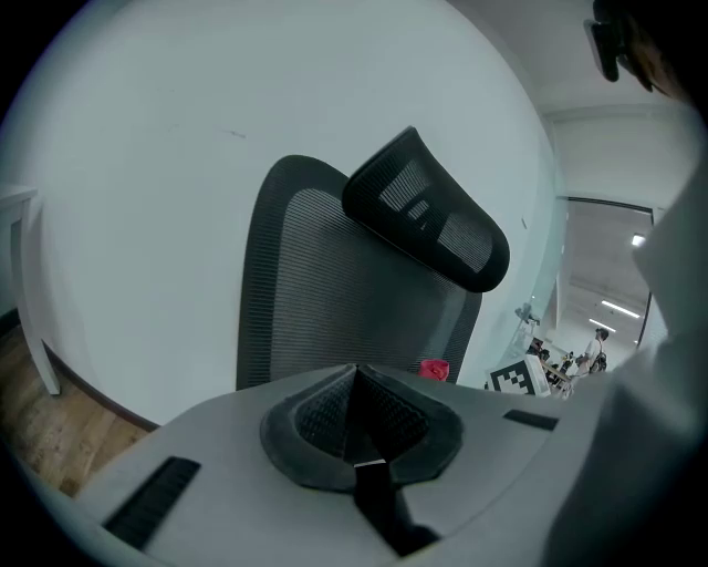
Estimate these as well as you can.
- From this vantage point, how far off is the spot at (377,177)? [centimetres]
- 16.0 centimetres
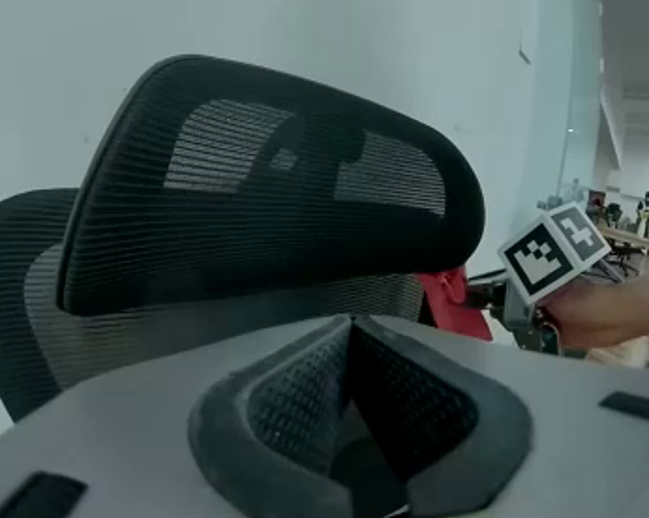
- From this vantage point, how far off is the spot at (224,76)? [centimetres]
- 14.5 centimetres
